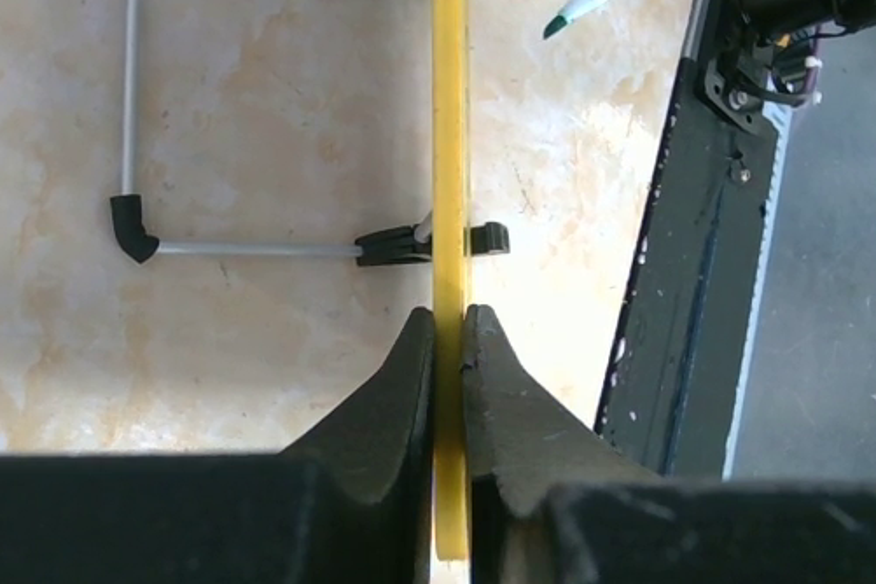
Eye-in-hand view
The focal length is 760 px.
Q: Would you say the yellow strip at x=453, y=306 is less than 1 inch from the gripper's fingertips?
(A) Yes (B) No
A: A
